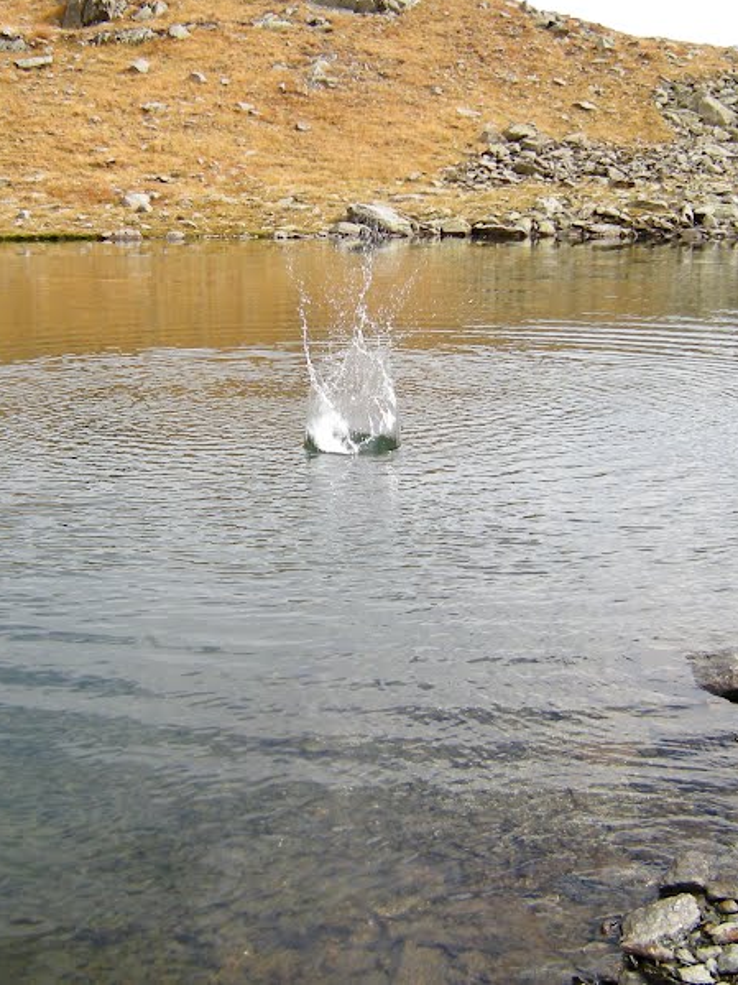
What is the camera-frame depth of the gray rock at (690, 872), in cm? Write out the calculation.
Edges: (664, 873), (715, 873)
Real size parallel to the image plane ~ 34.0 cm
Size in the image = 715 - 664 = 51 px
Focal length ~ 1110 px
Depth = focal length * real size / size in the image = 1110 * 34.0 / 51 = 740.0 cm
